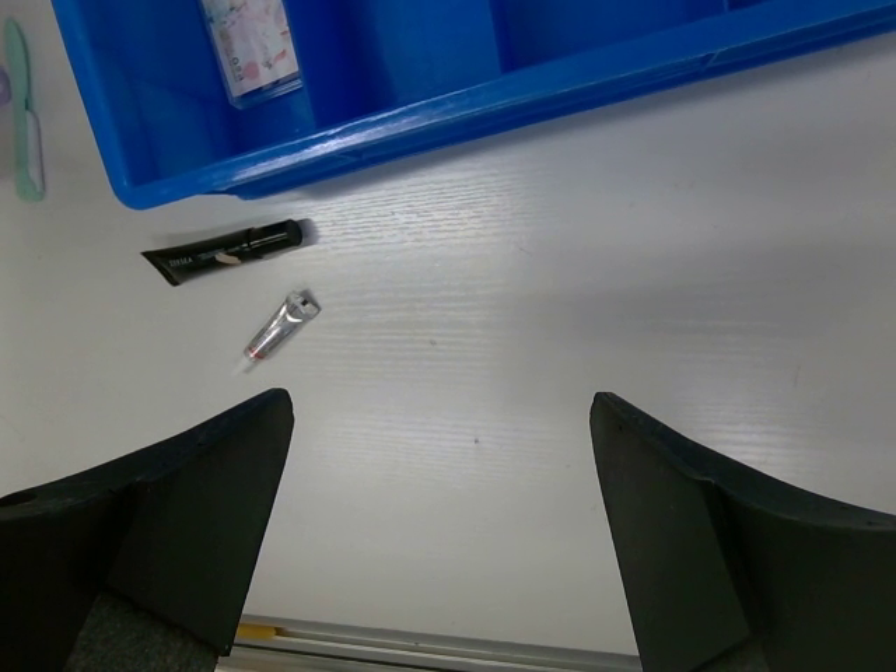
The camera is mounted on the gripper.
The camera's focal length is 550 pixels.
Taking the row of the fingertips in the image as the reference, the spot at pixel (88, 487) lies below it.
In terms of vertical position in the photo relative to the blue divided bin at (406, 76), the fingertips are further down.
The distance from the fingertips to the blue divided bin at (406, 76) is 198 millimetres.
